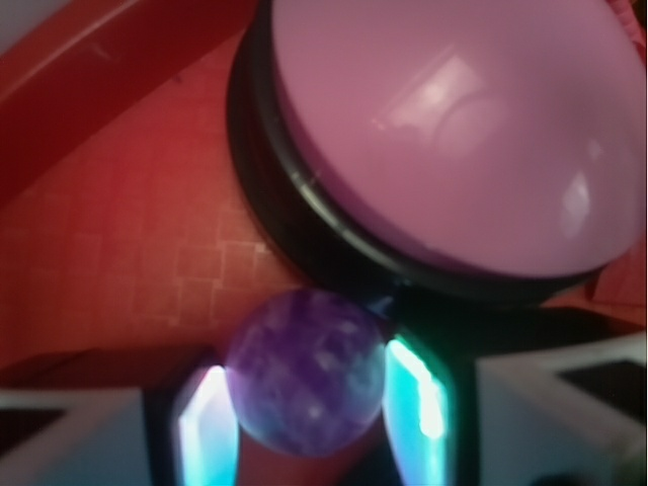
Q: How far from the camera would you say the spot at (132, 132) is?
A: 3.2 inches
Q: Need depth of the spot at (24, 212) from the camera.
A: 3.0 inches
Q: Give me the range from the camera to the spot at (50, 58).
A: 2.4 inches
Q: Compute the depth of the spot at (53, 84) in camera coordinates.
A: 2.5 inches
Q: At what distance from the camera does the spot at (146, 27) appear?
A: 2.7 inches
Q: how far is it the spot at (132, 132) to the spot at (50, 58)
A: 0.9 inches
Q: Determine the distance from the spot at (75, 125) to the spot at (53, 84).
A: 0.4 inches
Q: Depth estimate for the spot at (15, 66), please.
A: 2.3 inches
